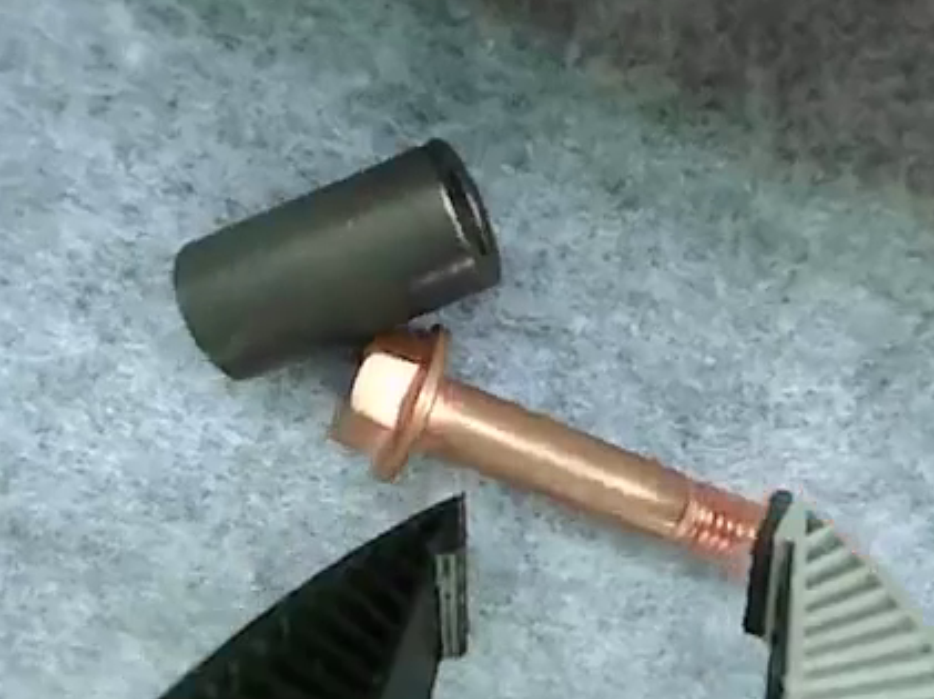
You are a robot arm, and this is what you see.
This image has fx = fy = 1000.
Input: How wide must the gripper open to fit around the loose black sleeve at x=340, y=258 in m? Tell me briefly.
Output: Probably around 0.019 m.
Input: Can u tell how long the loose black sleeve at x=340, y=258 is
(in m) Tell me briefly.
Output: 0.037 m or so.
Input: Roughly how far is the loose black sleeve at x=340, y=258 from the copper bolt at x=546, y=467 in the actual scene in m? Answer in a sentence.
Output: They're about 0.037 m apart.
